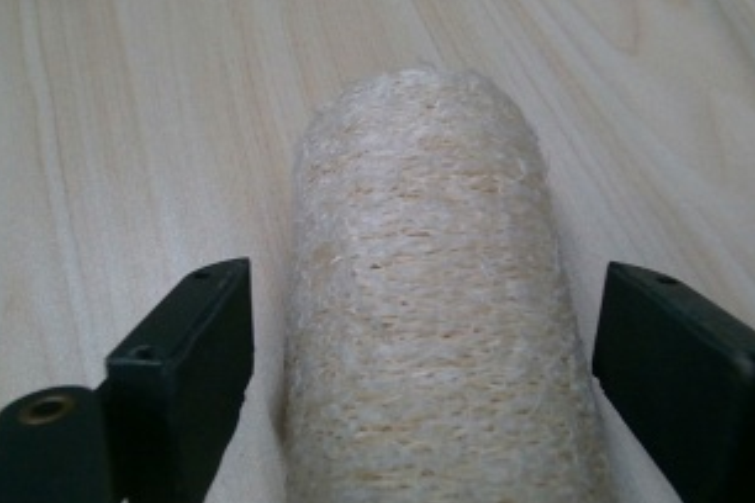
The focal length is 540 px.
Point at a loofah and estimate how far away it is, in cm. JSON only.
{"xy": [423, 316], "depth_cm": 7.0}
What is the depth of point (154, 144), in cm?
13.9
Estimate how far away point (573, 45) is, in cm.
14.5
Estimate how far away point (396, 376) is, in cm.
6.7
